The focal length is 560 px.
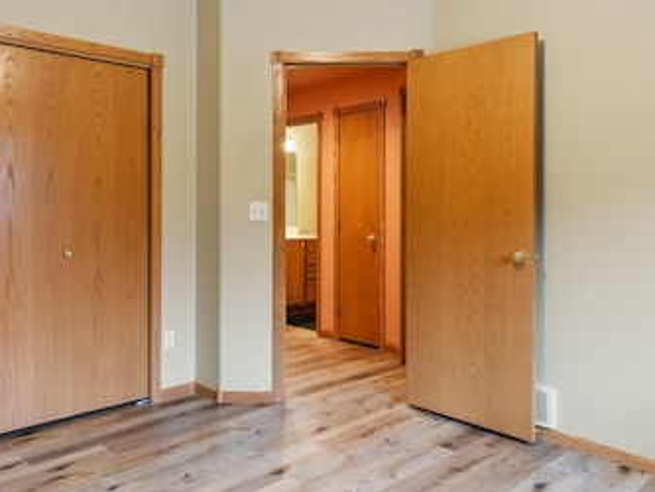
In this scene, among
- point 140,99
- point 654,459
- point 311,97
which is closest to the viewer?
point 654,459

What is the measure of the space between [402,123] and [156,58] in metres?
2.07

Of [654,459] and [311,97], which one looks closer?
[654,459]

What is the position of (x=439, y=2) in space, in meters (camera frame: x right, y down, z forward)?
(0.63, -1.39, 3.15)

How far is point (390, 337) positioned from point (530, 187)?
2260mm

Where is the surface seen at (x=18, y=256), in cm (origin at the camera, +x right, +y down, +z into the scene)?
(-153, 5, 272)

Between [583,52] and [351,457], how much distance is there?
218cm

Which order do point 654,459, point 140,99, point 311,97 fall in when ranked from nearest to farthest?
point 654,459 < point 140,99 < point 311,97

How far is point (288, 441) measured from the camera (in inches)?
112

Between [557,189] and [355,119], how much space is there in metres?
2.37

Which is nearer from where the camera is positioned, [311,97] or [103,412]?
[103,412]

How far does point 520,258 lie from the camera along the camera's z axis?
2.79m

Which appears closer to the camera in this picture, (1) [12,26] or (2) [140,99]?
(1) [12,26]

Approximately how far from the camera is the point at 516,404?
2.89m

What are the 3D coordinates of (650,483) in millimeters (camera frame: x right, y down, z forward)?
(1328, 970, 2516)

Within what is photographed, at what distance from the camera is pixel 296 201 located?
7059mm

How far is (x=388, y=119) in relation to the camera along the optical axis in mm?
4610

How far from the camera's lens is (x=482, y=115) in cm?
287

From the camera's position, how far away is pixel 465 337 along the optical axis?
10.0 feet

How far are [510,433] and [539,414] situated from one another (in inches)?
7.0

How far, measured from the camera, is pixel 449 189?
120 inches

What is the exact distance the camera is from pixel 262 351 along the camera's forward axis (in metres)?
3.34

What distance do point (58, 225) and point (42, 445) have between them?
107cm
